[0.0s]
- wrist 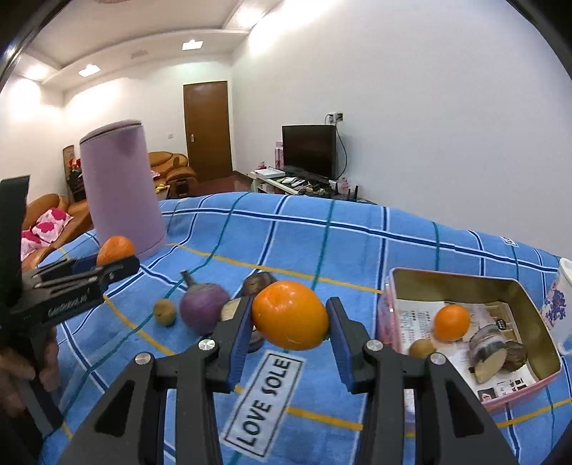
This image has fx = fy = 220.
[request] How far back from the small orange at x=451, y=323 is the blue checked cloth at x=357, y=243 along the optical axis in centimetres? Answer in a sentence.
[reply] With the small orange at x=451, y=323 set to zero depth, the blue checked cloth at x=357, y=243 sits at 12 cm.
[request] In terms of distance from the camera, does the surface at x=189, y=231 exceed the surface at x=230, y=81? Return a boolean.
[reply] False
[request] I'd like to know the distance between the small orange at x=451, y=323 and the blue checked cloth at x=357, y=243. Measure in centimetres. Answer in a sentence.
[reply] The segment joining the small orange at x=451, y=323 and the blue checked cloth at x=357, y=243 has a length of 16 cm.
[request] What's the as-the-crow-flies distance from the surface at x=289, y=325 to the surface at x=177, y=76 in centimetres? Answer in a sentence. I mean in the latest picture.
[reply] The distance of the surface at x=289, y=325 from the surface at x=177, y=76 is about 476 cm.
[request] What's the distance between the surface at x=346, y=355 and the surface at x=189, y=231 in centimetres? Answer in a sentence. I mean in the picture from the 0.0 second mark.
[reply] The straight-line distance between the surface at x=346, y=355 and the surface at x=189, y=231 is 36 cm.
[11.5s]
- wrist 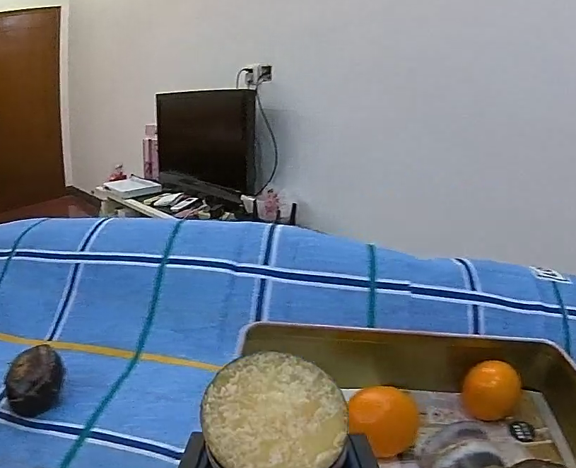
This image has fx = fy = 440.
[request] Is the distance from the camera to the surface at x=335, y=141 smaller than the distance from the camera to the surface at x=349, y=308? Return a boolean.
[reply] False
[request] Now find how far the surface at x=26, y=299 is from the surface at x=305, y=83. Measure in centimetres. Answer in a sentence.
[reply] The Euclidean distance from the surface at x=305, y=83 to the surface at x=26, y=299 measures 151 cm.
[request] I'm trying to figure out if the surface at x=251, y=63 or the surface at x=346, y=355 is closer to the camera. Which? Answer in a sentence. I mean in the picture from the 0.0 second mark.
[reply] Comparing how far the surface at x=251, y=63 and the surface at x=346, y=355 are from the camera, the nearer is the surface at x=346, y=355.
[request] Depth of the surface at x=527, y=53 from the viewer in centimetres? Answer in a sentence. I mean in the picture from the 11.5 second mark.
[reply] The range from the camera to the surface at x=527, y=53 is 102 cm.
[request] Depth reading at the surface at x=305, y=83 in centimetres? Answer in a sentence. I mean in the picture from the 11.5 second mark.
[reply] The surface at x=305, y=83 has a depth from the camera of 165 cm.
